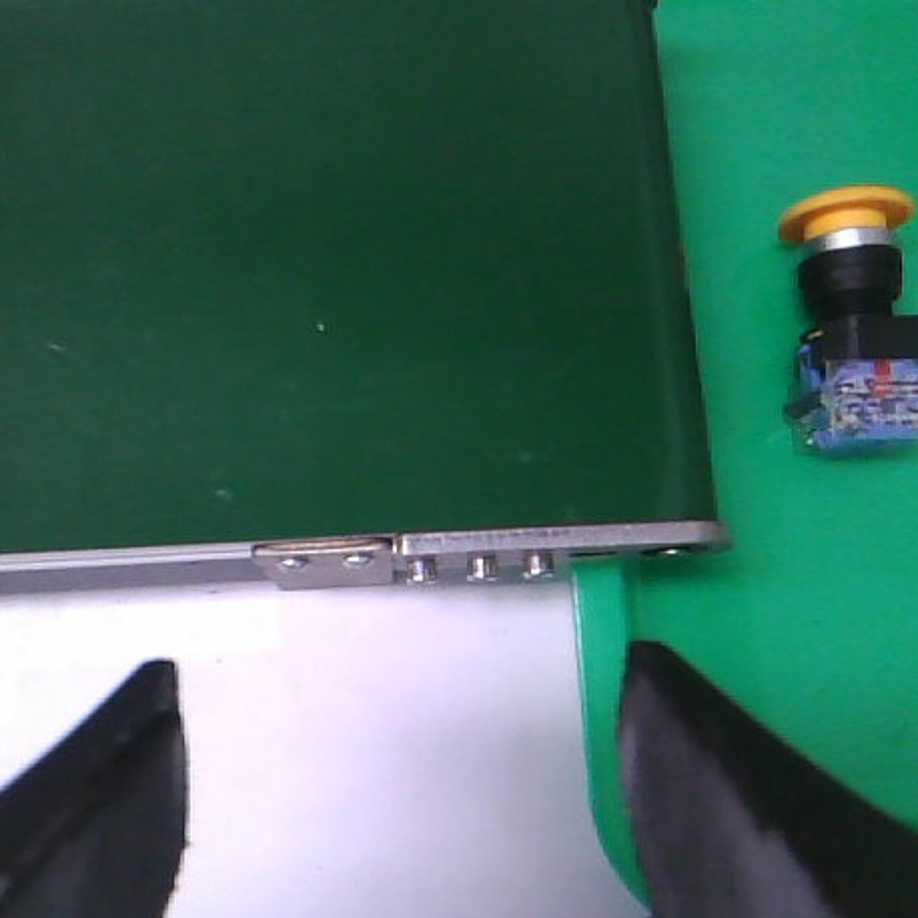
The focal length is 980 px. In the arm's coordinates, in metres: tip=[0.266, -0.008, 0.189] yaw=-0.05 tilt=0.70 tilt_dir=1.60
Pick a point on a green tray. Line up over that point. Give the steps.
Green tray: pixel (868, 616)
Spot straight below the gripper: (458, 772)
Offset right in the picture: about 0.122 m
Offset up in the picture: about 0.040 m
Picture right, in the arm's axes = (cos(yaw), sin(yaw)) = (cos(-0.05), sin(-0.05)) = (0.999, -0.050)
Picture up, in the arm's axes = (-sin(yaw), cos(yaw)) = (0.050, 0.999)
Move = offset right * picture right + offset up * picture up = 0.122 * (0.999, -0.050) + 0.040 * (0.050, 0.999) = (0.124, 0.034) m
Goal = tip + move = (0.266, -0.008) + (0.124, 0.034) = (0.390, 0.026) m
Distance to move = sqrt(0.124^2 + 0.034^2) = 0.129 m
Lined up to begin with (within 0.02 m)? 0.129 >= 0.02, so no
